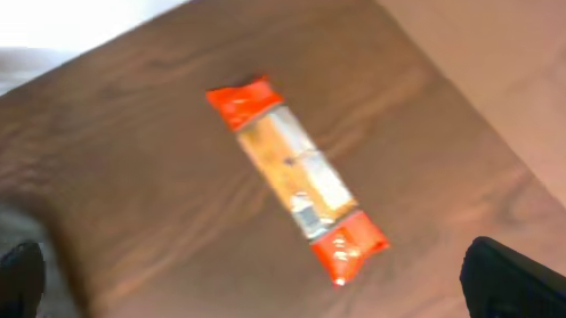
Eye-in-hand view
Q1. Measure the orange packet for me, longest side. (in inches)
A1. 11.8

Q2. Judging by the image, how wide do you think the orange packet is, in inches?
A2. 3.3

